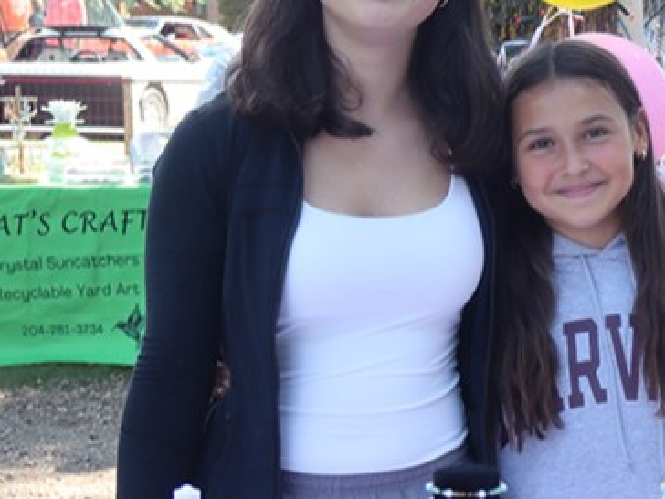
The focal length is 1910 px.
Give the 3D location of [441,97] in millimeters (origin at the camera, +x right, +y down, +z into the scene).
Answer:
(138, -192, 2433)

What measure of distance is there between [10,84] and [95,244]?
957cm

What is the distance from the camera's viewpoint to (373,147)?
2411 mm

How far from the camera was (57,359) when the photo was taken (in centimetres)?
774

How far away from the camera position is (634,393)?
2366 mm

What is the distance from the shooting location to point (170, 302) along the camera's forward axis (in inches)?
92.1

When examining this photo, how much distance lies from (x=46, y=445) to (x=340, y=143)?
14.7 feet

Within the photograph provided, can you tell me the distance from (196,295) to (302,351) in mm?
145

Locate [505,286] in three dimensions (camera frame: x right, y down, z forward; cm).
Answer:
(22, 5, 242)

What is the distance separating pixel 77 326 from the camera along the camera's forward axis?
25.3 ft

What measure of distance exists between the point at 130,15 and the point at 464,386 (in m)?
28.8

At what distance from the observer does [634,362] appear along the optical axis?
237cm

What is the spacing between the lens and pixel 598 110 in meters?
2.40

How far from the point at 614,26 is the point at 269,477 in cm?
272

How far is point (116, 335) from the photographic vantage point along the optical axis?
304 inches

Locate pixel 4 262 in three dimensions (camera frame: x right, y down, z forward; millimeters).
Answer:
(-1272, 53, 7560)

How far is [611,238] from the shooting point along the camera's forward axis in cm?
246

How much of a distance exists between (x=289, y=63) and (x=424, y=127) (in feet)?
0.62
